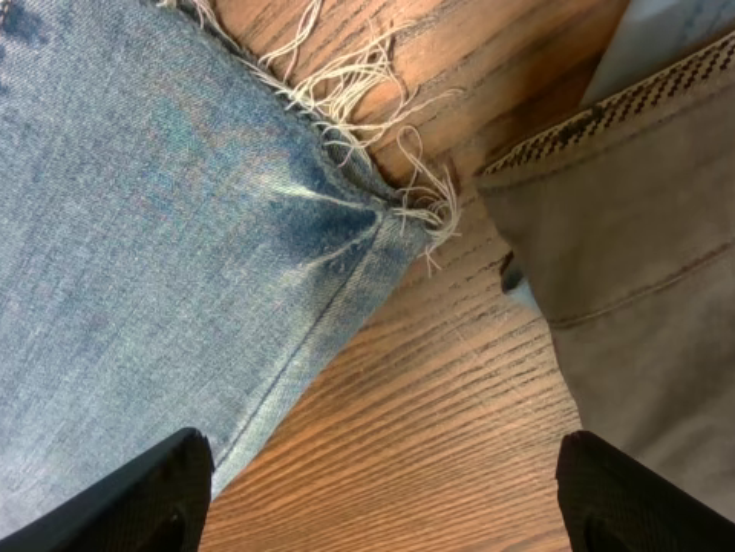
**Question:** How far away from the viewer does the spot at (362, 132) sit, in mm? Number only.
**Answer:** 123

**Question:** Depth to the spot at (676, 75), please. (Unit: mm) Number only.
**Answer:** 95

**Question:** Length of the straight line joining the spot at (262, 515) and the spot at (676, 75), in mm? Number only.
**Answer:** 206

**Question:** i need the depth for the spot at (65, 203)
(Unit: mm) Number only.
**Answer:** 153

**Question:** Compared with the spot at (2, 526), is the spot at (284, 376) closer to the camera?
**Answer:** Yes.

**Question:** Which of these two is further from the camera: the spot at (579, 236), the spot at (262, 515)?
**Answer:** spot at (262, 515)

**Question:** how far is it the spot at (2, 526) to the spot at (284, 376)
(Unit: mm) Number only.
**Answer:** 208

